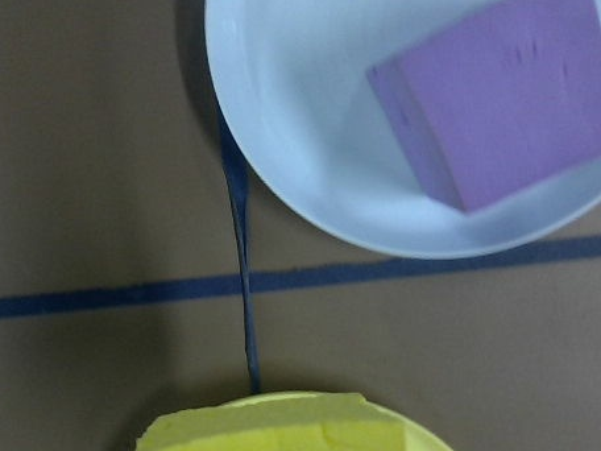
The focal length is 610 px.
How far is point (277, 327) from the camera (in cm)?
28.2
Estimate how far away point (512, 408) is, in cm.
28.2
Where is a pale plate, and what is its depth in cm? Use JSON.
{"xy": [290, 49], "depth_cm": 25.1}
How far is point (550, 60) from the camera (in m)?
0.187
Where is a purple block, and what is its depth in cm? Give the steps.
Pixel: (513, 95)
Opposite edges: (471, 16), (546, 177)
Apparent span = √((546 − 471)² + (177 − 16)²) = 178 px
Actual span ≈ 5.6 cm
Distance = focal length × actual span ÷ apparent span = 610 × 5.6 ÷ 178 = 19.2 cm
